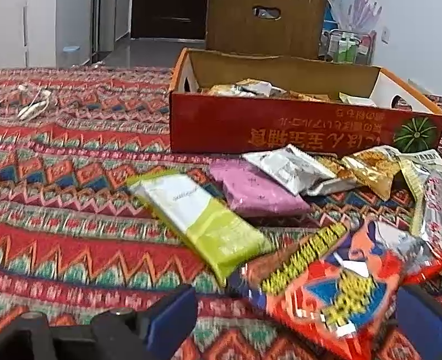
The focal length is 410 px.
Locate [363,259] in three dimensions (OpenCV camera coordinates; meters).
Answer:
(0.095, 0.054, 0.263)

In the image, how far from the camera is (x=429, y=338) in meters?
0.100

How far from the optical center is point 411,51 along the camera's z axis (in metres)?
1.582

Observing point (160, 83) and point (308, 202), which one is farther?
point (160, 83)

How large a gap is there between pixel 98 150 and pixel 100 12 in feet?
12.477

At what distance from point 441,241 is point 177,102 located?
0.287 meters

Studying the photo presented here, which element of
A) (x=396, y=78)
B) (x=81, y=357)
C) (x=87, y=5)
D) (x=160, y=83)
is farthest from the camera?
(x=87, y=5)

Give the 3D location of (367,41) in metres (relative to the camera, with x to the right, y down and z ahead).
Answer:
(0.759, -0.746, 2.006)

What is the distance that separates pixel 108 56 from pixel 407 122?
386.8 centimetres

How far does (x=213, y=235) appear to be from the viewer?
0.971 feet

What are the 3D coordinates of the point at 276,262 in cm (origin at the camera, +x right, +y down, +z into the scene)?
(3.5, 5.3, 26.0)

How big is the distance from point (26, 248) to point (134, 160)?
16.6 centimetres

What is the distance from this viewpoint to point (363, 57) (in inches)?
80.02

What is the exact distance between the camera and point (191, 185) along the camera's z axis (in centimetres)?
34.8

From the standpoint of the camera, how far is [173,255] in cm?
30.5

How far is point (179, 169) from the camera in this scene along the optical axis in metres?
0.420

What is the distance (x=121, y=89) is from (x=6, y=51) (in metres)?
2.527

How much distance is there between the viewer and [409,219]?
0.360 meters

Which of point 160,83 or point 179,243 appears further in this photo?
point 160,83

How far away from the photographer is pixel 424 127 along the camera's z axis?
0.439 meters

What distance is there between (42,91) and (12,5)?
2.432m

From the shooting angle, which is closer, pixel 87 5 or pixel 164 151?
pixel 164 151

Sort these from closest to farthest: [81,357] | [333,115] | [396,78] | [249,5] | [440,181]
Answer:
[81,357] < [440,181] < [333,115] < [396,78] < [249,5]
